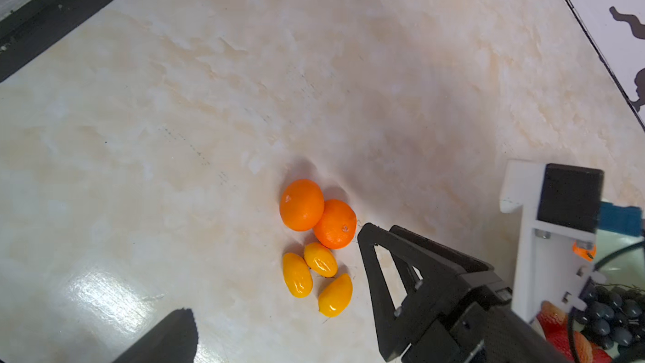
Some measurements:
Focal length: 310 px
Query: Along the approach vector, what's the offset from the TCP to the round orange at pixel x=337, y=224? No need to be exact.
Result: 16 cm.
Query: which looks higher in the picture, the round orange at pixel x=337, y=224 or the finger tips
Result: The round orange at pixel x=337, y=224.
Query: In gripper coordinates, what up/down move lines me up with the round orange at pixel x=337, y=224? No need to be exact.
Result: Down 9 cm.
